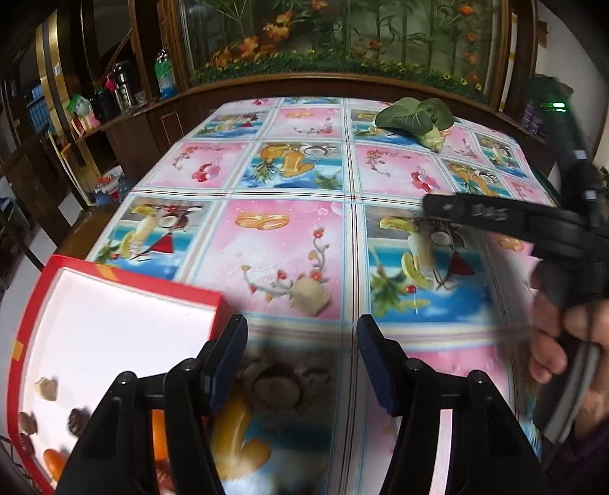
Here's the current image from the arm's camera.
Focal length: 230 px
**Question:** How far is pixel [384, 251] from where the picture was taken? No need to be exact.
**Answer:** 0.20 metres

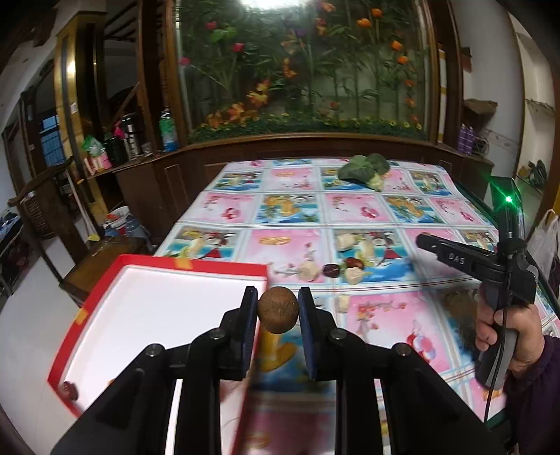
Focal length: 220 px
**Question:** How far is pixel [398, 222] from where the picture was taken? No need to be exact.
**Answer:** 0.39 metres

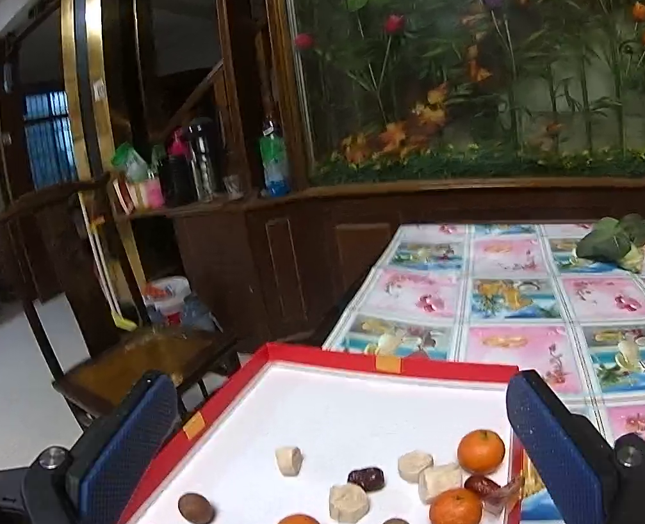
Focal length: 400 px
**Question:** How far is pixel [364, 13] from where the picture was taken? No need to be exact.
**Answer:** 1.35 metres

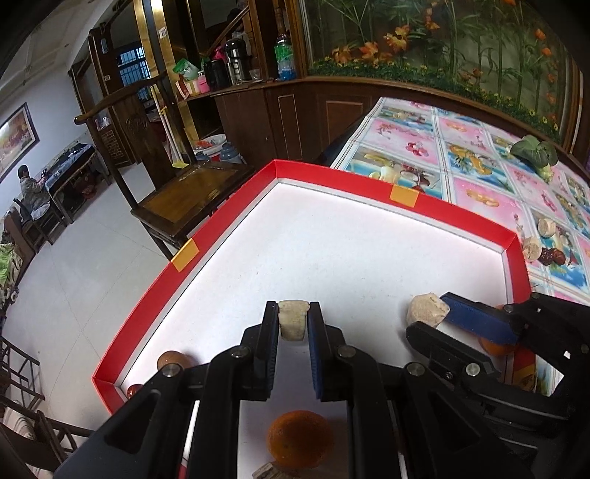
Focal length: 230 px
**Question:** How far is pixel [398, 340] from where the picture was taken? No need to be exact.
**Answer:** 0.12 metres

